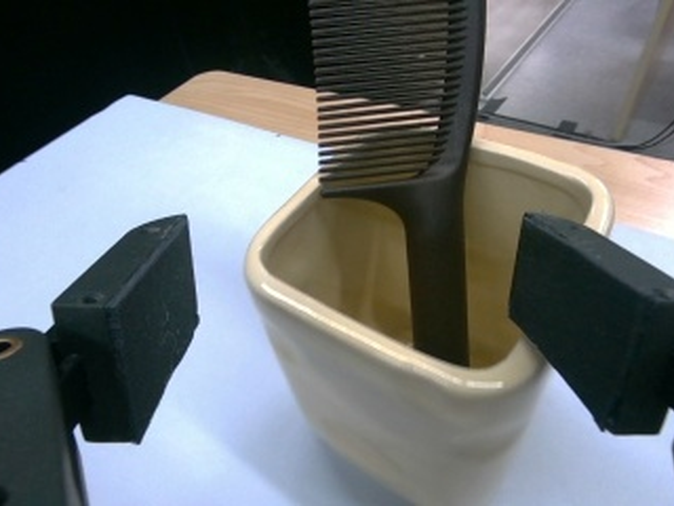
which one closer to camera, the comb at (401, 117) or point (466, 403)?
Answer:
I'd say point (466, 403).
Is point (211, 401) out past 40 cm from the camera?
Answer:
No
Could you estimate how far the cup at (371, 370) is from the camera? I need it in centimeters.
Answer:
That's 10.6 cm.
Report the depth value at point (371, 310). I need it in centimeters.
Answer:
Around 20.0 cm.
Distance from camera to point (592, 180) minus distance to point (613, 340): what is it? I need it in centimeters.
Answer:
Roughly 5.4 cm.
